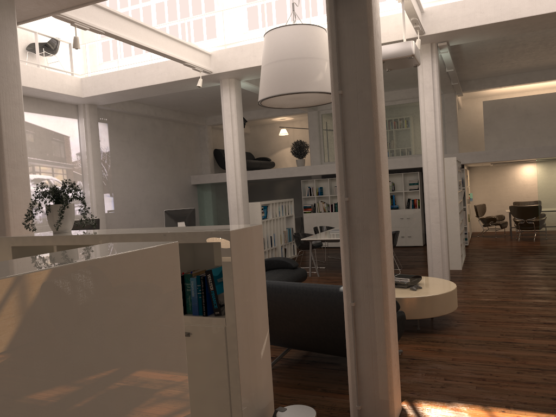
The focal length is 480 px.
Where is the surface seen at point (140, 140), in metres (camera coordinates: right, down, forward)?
(-4.65, -2.31, 16.34)

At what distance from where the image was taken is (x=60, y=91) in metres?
12.2

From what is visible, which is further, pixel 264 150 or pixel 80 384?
pixel 264 150

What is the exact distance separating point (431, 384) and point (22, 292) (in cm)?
447

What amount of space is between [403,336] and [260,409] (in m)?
3.62

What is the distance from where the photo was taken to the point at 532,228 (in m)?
15.7

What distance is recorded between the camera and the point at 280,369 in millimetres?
5871

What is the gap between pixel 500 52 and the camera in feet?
40.3

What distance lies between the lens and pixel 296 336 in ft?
18.2

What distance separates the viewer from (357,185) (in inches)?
169

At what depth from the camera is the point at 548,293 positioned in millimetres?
8747

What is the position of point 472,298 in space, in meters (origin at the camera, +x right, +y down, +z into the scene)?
(3.53, 1.63, 8.74)

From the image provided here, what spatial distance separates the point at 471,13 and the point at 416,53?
8.98 feet

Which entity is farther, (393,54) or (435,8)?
(435,8)

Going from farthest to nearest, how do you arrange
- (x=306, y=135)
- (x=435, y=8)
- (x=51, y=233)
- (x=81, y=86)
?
(x=306, y=135), (x=81, y=86), (x=435, y=8), (x=51, y=233)

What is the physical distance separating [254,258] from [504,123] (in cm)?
1447

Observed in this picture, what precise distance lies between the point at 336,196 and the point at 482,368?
1214 cm

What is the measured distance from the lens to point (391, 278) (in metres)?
4.42

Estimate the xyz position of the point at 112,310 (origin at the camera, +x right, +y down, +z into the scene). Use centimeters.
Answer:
(-81, 50, 236)

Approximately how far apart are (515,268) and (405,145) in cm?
653

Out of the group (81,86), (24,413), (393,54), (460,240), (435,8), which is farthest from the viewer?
(81,86)

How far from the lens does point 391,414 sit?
14.1ft

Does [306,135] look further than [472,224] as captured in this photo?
Yes
